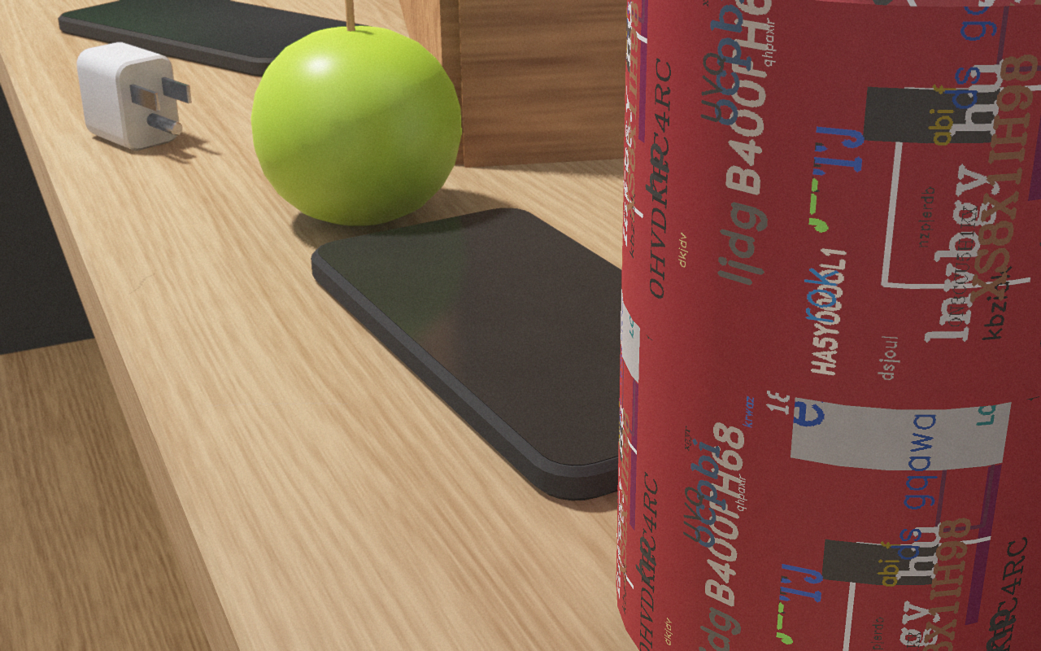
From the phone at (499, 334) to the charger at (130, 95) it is 21.7 centimeters.
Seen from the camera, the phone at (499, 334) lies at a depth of 34.0 centimeters.
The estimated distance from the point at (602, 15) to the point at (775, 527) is 29.4 centimeters.
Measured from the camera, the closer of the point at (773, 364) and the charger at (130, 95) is the point at (773, 364).
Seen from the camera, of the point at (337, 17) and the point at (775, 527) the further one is the point at (337, 17).
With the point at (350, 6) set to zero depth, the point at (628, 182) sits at -19.9 centimeters.
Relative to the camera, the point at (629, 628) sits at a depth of 23.7 centimeters.
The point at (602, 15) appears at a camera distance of 46.4 centimeters.
